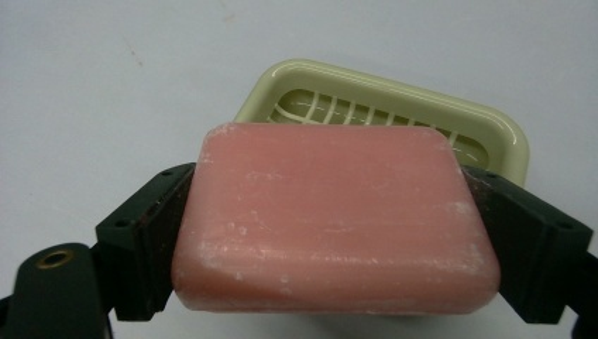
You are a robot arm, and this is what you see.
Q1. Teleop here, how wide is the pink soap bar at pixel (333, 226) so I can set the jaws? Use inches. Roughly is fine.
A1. 2

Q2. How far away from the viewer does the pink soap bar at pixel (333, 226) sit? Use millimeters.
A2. 72

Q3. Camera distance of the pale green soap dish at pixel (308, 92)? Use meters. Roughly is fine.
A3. 0.16

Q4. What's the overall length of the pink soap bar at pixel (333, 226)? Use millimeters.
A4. 73

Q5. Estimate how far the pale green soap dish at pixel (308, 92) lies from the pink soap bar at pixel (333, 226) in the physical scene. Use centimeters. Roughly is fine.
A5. 10

